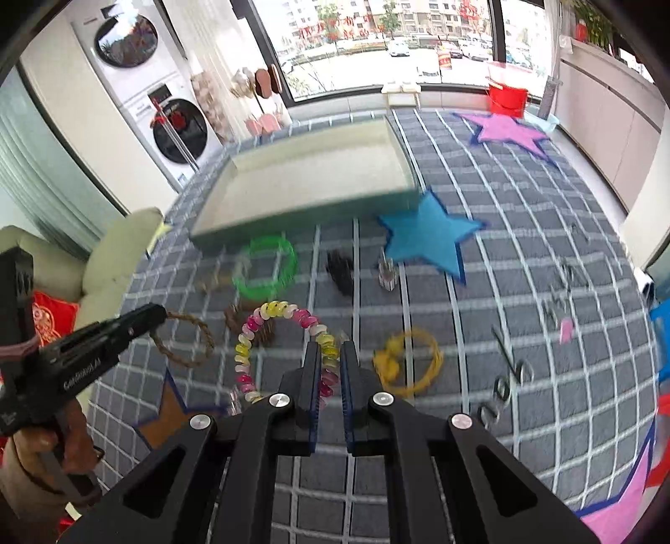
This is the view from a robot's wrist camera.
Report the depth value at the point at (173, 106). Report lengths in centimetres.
Its depth is about 113.8 cm.
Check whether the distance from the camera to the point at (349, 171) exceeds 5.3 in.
yes
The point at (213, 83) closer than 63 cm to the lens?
no
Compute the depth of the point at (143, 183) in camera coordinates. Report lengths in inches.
It's about 33.6 in away.
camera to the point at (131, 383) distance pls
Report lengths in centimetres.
I'd say 24.4 cm.
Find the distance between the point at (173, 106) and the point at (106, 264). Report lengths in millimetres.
roughly 1264 mm
